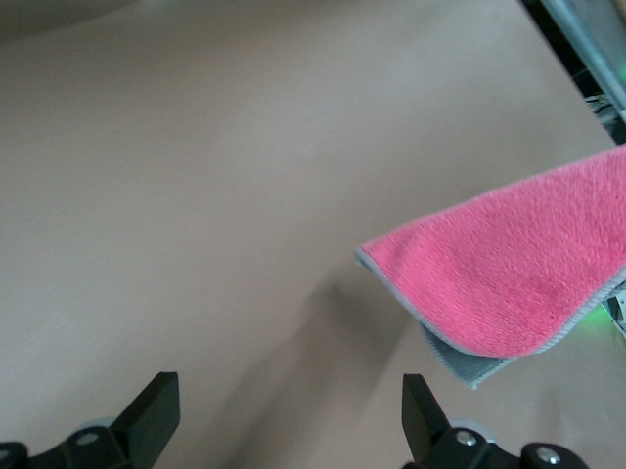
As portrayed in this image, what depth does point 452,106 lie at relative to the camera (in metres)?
0.732

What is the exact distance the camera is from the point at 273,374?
0.366m

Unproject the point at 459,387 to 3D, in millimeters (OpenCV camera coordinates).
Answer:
(188, 196, 495)

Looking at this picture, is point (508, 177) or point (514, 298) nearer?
point (514, 298)

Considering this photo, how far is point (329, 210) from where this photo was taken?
0.472 m

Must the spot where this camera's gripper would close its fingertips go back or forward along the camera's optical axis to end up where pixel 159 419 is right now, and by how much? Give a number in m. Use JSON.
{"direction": "back", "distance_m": 0.031}

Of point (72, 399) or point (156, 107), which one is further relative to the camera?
point (156, 107)

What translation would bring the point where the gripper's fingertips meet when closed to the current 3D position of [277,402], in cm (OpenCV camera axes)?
(-2.7, 9.3, 19.5)

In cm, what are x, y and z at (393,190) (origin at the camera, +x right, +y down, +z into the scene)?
(11.3, -7.1, 55.3)

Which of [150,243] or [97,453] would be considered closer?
[97,453]

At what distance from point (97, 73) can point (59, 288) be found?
0.214 metres

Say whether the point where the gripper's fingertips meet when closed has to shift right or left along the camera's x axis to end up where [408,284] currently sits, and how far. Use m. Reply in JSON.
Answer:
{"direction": "right", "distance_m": 0.091}

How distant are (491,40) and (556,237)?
2.873 ft

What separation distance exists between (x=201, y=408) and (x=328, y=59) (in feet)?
1.637

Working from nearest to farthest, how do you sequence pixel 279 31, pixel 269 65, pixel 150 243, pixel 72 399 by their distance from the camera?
pixel 72 399 → pixel 150 243 → pixel 269 65 → pixel 279 31

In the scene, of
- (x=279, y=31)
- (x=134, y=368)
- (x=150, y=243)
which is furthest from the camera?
(x=279, y=31)

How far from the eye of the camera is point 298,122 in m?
0.494

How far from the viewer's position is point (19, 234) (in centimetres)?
29.2

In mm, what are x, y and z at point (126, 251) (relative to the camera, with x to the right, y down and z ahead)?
(-166, 11, 331)

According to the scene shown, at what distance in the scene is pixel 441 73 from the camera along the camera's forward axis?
755 mm

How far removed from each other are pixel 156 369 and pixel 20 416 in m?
0.090

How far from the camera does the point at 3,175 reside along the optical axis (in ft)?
0.980

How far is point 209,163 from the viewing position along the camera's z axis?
1.324 ft

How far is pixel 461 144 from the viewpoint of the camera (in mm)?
704

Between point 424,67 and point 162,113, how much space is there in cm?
53.1

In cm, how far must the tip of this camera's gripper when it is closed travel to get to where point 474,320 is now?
20.4

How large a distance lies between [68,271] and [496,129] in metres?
0.814
